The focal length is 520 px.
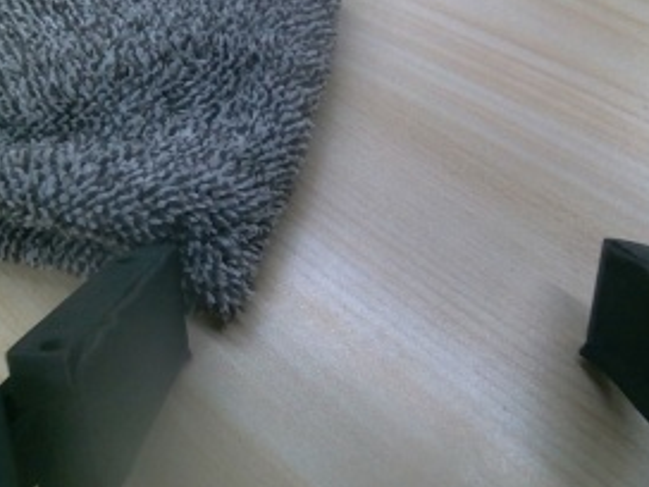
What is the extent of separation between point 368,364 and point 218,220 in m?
0.045

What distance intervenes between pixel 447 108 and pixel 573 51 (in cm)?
4.1

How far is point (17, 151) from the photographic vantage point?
11.0 centimetres

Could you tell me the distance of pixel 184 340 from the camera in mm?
107

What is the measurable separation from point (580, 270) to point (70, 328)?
105 mm

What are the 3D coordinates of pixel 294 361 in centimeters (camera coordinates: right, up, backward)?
(-0.6, -2.6, -11.5)

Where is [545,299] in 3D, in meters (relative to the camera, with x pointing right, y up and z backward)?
(0.050, -0.013, -0.116)

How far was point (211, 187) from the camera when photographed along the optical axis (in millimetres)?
101

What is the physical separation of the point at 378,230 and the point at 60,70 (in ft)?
0.295

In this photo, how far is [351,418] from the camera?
0.359 feet

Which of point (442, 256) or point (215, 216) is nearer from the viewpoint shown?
point (215, 216)

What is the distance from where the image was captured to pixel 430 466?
0.342 ft

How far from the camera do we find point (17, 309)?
4.68 inches

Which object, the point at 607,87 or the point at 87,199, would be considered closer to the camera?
the point at 87,199

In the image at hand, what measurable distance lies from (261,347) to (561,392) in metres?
0.065

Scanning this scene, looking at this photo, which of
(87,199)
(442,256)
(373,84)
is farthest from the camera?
(373,84)

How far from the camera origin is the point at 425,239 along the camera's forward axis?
0.407 ft

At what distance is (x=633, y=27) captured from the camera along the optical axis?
0.474 feet

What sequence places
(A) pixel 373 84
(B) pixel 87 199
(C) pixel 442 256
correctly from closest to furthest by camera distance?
1. (B) pixel 87 199
2. (C) pixel 442 256
3. (A) pixel 373 84

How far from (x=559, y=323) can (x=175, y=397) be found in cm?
8.6

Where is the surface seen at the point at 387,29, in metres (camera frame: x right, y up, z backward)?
(0.018, 0.062, -0.148)

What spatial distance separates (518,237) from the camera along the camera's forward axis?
12.2cm
